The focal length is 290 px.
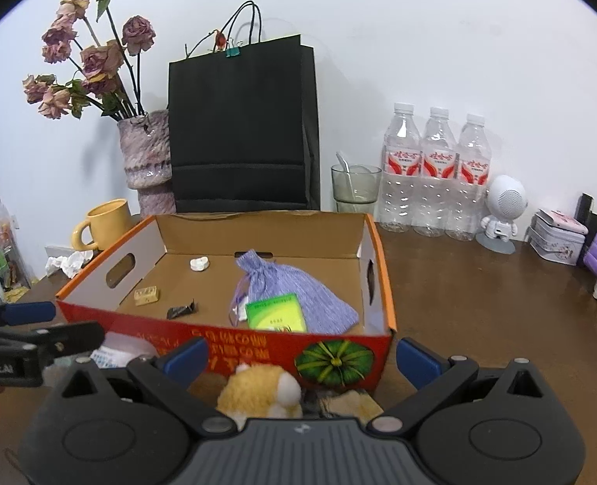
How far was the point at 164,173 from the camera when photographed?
50.9 centimetres

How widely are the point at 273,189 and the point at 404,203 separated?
0.22 metres

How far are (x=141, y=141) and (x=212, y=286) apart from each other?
12.98 inches

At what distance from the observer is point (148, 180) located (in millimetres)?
498

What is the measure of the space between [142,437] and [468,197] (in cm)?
51.8

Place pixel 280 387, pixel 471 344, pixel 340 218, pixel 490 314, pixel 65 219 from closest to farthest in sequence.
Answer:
1. pixel 280 387
2. pixel 471 344
3. pixel 490 314
4. pixel 340 218
5. pixel 65 219

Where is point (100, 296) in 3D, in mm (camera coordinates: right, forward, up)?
(-243, 291, -60)

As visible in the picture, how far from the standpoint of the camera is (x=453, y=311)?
29.8 centimetres

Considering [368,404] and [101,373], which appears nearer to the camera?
[101,373]

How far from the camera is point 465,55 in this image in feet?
1.19

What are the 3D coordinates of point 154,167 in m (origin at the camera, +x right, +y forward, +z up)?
(-0.275, 0.497, 0.149)

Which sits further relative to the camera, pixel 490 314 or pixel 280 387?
pixel 490 314

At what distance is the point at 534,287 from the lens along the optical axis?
327mm

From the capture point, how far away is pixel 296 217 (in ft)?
1.29

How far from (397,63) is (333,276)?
38.0 cm

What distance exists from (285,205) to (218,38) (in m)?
0.33

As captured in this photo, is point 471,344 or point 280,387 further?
point 471,344

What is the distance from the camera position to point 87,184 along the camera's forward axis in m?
0.71

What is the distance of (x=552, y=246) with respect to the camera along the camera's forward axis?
0.38 meters

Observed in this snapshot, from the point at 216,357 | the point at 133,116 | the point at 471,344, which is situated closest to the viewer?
the point at 216,357

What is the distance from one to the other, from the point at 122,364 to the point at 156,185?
1.374 ft

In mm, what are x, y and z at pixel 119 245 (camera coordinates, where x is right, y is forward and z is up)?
(-239, 335, 1)

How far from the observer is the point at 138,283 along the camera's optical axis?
371mm
